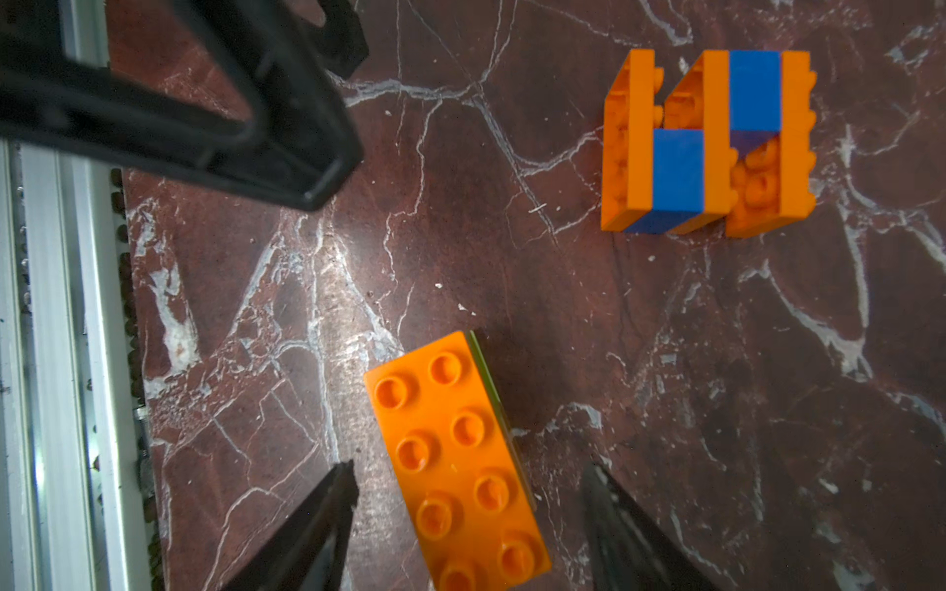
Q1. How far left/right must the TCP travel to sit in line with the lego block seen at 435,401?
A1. Left 0.9 cm.

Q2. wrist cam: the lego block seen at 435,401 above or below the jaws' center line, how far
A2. Up 2.0 cm.

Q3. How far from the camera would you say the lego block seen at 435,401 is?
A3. 9.4 cm.

